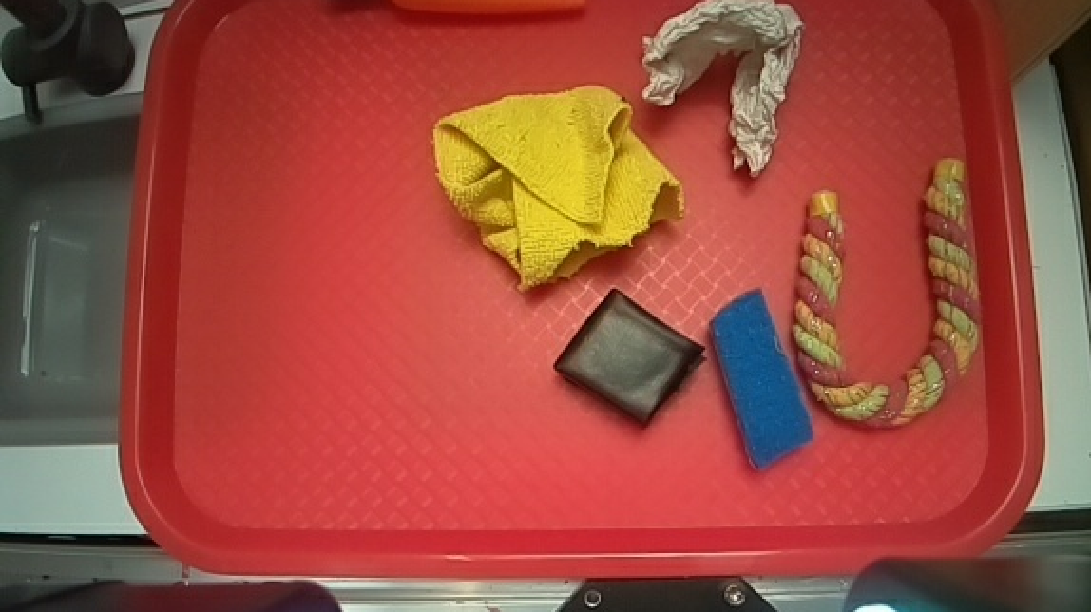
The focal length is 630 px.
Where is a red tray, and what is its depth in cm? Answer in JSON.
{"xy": [344, 445], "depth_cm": 29.3}
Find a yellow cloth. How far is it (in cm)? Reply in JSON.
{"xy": [555, 183], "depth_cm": 26.4}
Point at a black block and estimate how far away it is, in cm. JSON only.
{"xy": [628, 358], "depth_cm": 26.8}
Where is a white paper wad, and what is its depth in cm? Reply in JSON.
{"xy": [759, 86], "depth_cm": 26.9}
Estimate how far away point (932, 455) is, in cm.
28.2
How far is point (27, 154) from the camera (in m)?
0.319
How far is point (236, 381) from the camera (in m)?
0.297
